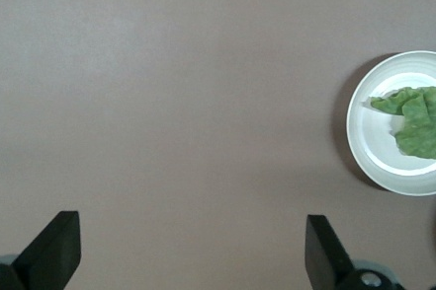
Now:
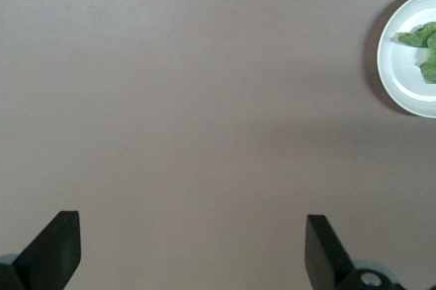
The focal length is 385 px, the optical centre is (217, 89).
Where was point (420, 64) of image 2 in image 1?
[395, 133]
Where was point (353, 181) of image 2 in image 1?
hidden
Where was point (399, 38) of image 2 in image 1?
[372, 104]
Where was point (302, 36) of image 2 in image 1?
[264, 96]
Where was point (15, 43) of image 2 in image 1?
out of view
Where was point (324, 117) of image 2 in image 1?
[287, 188]
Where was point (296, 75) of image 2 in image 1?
[256, 138]
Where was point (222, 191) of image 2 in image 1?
[168, 269]
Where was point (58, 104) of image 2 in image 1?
out of view
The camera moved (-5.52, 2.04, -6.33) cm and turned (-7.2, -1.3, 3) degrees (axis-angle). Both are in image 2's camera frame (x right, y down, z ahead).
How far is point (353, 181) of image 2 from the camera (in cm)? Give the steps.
Match in image 1: hidden, so can't triangulate
Depth ≈ 63.2 cm
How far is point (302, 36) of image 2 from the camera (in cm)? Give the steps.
Match in image 1: (264, 96)
Lens distortion: small
Without the rotation = (264, 96) rotated by (7.2, 1.3, -3) degrees = (272, 45)
Parallax in x = 272 - 302 = -30 px
Pixels from centre = 272 - 217 = 55 px
Depth = (focal length × move right - pixels from centre × move ahead) / parallax = (385 × (-5.52) - 55 × (-6.33)) / (-30) = (-2125.2 - (-348.15)) / (-30) = -1777.05 / (-30) = 59.2 cm
